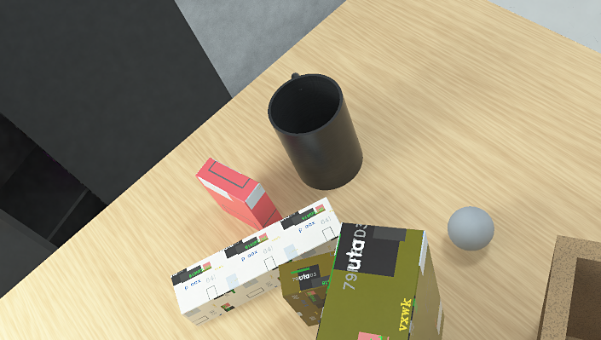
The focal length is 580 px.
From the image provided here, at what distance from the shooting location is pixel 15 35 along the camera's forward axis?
99.0 cm

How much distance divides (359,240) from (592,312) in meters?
0.193

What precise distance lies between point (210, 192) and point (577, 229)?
1.207 ft

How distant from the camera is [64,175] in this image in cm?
128.8

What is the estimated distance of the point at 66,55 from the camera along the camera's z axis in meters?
1.086

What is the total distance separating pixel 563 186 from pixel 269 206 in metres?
0.294

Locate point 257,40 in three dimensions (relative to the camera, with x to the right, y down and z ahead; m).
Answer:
(-0.121, -0.360, 1.624)

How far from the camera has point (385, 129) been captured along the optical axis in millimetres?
678

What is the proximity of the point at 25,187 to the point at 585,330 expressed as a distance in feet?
3.901

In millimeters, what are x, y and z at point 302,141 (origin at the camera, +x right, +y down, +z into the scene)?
(2, -29, 576)

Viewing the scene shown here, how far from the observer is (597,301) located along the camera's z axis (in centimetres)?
42.7

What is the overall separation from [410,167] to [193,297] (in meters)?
0.270

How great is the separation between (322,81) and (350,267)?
264 millimetres

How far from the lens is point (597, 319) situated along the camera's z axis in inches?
17.99

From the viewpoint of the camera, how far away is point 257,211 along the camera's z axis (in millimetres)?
603

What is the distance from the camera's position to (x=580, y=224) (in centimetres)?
56.1

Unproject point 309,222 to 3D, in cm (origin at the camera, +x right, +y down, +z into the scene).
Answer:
(0.9, 5.4, 59.3)

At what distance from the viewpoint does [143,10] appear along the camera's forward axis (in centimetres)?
120.5
